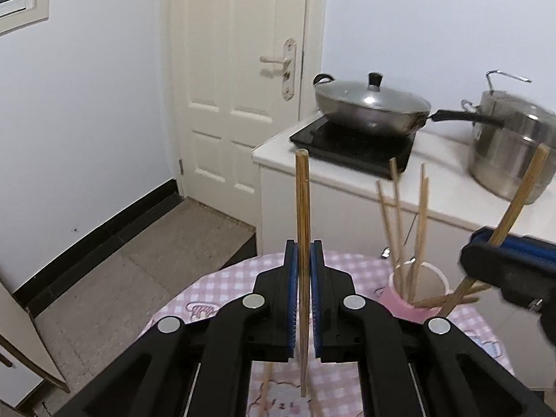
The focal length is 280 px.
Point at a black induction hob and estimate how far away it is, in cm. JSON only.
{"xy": [350, 148], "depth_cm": 62.8}
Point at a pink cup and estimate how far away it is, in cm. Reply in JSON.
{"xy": [433, 282], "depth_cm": 31.8}
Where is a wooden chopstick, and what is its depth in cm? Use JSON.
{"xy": [507, 220], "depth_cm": 8.2}
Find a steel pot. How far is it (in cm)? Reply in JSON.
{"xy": [369, 108], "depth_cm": 57.5}
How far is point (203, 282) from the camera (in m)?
0.404
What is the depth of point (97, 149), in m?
1.151
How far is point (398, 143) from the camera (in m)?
0.676
